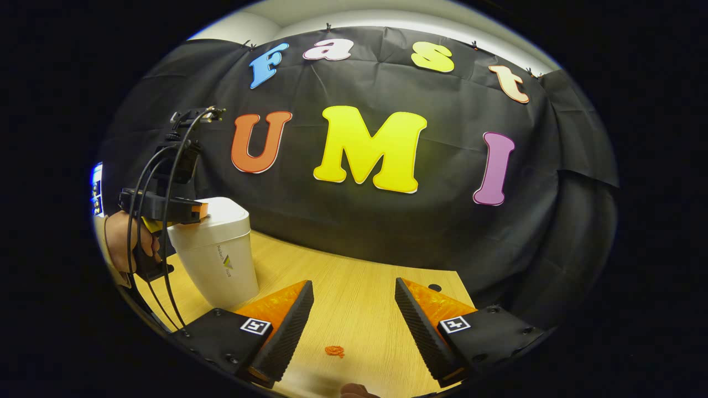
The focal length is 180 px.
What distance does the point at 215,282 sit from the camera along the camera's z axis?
27.4cm

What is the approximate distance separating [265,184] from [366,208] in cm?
42.4

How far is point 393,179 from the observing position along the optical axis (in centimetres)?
55.3

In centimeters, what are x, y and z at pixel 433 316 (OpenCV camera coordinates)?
(4.7, 7.6, 7.8)

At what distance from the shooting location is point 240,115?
58.7 cm

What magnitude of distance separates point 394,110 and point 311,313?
757mm

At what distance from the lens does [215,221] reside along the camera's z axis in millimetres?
271

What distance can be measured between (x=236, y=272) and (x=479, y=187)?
77.6cm

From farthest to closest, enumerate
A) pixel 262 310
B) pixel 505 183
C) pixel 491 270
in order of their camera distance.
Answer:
pixel 491 270 → pixel 505 183 → pixel 262 310

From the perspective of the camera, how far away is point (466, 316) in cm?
6.4

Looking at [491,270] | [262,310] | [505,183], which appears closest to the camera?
[262,310]

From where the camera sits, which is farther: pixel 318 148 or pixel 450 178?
pixel 318 148

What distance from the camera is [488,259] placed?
1.799ft

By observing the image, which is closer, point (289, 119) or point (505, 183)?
point (505, 183)

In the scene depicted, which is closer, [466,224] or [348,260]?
[466,224]

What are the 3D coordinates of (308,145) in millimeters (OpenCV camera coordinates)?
(-166, -239, 588)

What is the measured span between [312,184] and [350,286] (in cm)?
42.2

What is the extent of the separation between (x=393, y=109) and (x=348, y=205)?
418mm

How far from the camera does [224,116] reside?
0.588 meters

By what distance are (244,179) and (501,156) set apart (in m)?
1.046

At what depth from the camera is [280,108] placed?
57.4 cm

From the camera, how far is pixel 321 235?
679mm

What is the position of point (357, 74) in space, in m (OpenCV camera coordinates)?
(0.008, -0.574, 0.512)
